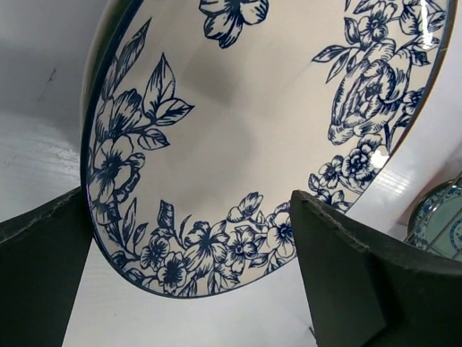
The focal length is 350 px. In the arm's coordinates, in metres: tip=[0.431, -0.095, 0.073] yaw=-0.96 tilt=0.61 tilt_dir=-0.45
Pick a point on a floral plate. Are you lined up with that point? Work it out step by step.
Floral plate: pixel (269, 67)
Spot straight below the gripper: (171, 170)
Error right in the image ≈ 0.061 m
Error up in the image ≈ 0.035 m
Image right, in the arm's axes = (cos(yaw), sin(yaw)) = (cos(-0.96), sin(-0.96)) = (0.574, -0.819)
Image up, in the arm's axes = (-sin(yaw), cos(yaw)) = (0.819, 0.574)
Move = error right × image right + error up × image up = 0.061 × (0.574, -0.819) + 0.035 × (0.819, 0.574) = (0.064, -0.030) m
New position = tip + move = (0.431, -0.095) + (0.064, -0.030) = (0.495, -0.125) m
Distance to move = √(0.064² + (-0.030)²) = 0.071 m
Lined up (within 0.02 m)? 0.071 ≥ 0.02, so no
